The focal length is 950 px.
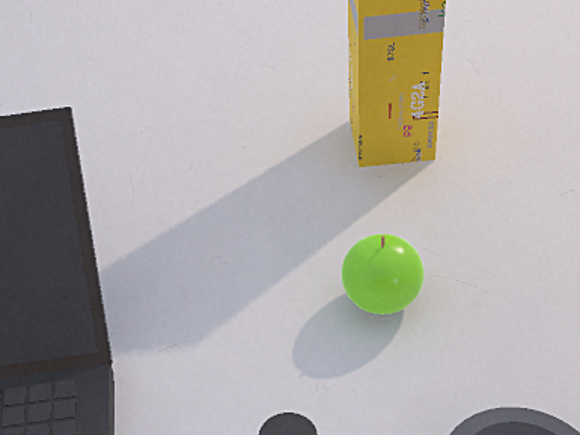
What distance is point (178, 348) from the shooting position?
2.396 ft

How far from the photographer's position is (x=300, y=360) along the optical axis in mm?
715

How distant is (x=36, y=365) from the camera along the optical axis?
0.70m

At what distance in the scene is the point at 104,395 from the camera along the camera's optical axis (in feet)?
2.24

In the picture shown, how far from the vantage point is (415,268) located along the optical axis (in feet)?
2.36

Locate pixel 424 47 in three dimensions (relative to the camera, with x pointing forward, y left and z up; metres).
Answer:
(0.808, -0.110, 0.141)

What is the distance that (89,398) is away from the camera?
0.68 m

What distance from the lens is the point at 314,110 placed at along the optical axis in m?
0.96

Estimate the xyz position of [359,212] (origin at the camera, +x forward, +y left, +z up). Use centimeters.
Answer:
(83.8, -6.0, 0.4)

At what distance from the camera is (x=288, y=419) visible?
0.49m

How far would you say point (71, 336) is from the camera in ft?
2.30

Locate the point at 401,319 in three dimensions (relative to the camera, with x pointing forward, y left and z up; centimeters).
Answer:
(74.1, -8.6, -8.0)
